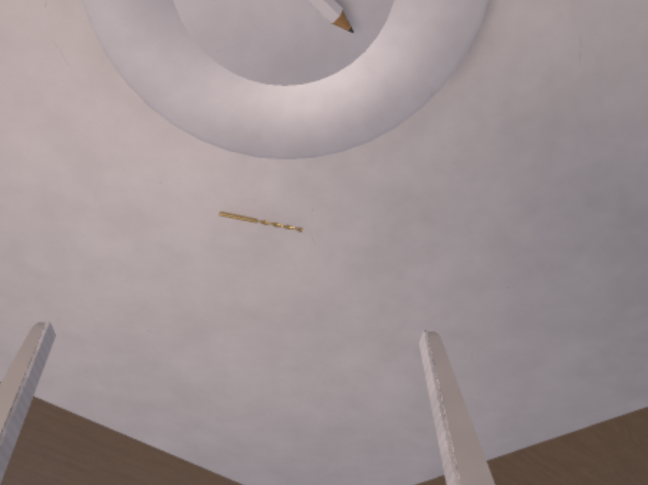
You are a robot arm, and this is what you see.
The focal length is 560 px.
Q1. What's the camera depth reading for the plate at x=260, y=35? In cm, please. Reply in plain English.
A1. I'd say 32.2 cm.

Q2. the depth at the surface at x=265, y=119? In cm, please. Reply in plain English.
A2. It's roughly 35.3 cm from the lens.

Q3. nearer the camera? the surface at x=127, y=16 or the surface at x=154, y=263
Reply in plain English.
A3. That would be the surface at x=127, y=16.

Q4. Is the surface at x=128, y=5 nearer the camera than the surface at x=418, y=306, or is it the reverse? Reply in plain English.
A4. The surface at x=128, y=5.

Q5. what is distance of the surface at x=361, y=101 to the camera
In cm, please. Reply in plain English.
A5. I'd say 34.6 cm.

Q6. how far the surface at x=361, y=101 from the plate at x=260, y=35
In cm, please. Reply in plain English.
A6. About 7.2 cm.

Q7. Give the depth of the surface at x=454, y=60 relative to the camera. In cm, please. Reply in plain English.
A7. Its depth is about 32.3 cm.

